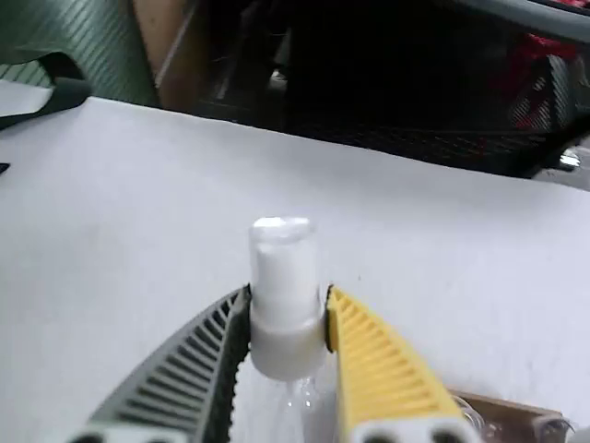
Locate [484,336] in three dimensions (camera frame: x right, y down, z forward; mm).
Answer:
(184, 110, 404)

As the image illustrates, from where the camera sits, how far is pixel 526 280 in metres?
0.445

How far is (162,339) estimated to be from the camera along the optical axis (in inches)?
13.97

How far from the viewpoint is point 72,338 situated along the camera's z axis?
0.346m

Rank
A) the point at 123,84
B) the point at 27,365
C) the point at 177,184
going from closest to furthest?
the point at 27,365 < the point at 177,184 < the point at 123,84

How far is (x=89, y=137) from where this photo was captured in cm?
44.7

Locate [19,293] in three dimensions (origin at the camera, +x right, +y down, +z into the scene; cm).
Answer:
(-23.3, 6.0, 35.6)

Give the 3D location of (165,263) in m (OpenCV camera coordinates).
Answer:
(-0.119, 0.038, 0.389)

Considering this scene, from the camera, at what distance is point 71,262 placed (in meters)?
0.376

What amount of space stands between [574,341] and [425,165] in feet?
0.790

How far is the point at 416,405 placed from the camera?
0.275 ft

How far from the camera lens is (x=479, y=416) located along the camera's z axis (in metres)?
0.355

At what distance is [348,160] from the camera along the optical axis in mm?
487

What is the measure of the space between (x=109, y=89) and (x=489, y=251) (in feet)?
1.847

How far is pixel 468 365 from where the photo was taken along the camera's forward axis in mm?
388

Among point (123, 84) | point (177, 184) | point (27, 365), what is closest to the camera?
point (27, 365)

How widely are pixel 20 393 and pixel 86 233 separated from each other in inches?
5.56

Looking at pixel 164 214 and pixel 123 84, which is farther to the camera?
pixel 123 84

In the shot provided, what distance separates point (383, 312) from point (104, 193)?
29.8cm

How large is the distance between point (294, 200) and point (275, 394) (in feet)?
0.634

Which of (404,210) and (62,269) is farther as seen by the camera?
(404,210)

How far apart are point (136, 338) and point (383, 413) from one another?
1.032 feet

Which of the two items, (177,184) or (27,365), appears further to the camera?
(177,184)
